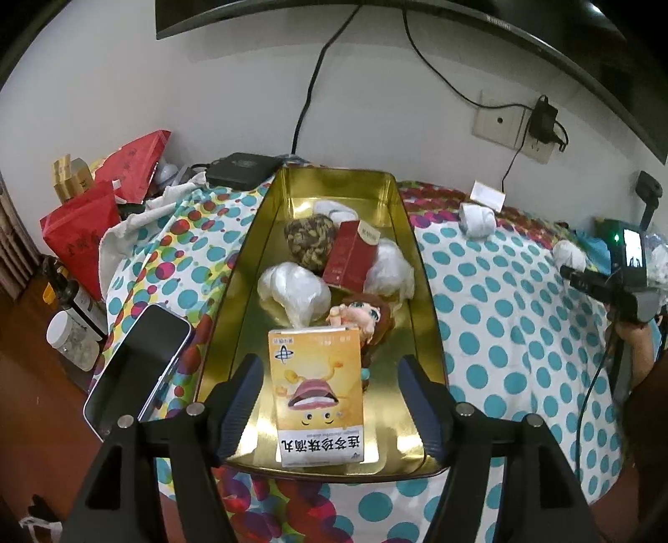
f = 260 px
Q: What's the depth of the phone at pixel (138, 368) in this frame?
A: approx. 18.1 cm
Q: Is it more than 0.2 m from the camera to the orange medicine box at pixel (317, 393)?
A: no
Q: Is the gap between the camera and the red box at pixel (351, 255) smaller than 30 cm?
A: yes
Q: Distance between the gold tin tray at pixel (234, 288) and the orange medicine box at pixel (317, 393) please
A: approx. 11.3 cm
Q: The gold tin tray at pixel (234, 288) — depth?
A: approx. 20.0 cm
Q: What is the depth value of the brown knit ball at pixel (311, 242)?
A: approx. 23.6 cm
